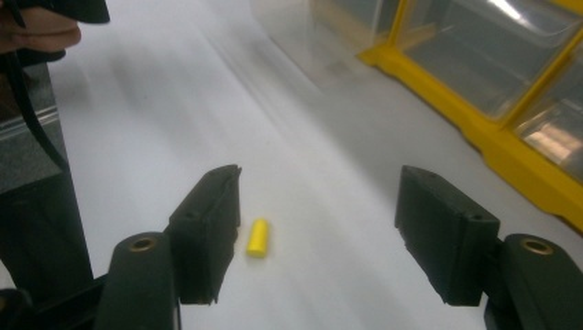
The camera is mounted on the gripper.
What's the camera depth reading for point (506, 312) (inches)? Tell me briefly.
Answer:
Around 2.4 inches.
Camera distance of point (231, 46) (inches)? Tell me briefly.
Answer:
Maybe 12.6 inches.
At what distance from the camera does point (299, 252) appear (inches)? Tell me briefly.
Answer:
About 7.6 inches.
Find the distance between point (329, 234) and the camera. Answer in inches. Answer in a sentence.
Answer:
The camera is 7.9 inches from point (329, 234).
How much distance separates the camera from point (480, 316) (inches)? Tell me briefly.
Answer:
Close to 6.8 inches.
Let me know the depth of point (69, 238). Answer in inches. Tell me briefly.
Answer:
Looks like 10.6 inches.
Checking: how far is point (110, 58) from my camera right now (inches)? Tell me briefly.
Answer:
12.1 inches.
If you stretched a string from point (231, 46) straight to point (329, 234), how long would it be (inches)? Answer in a sentence.
Answer:
It comes to 9.0 inches.
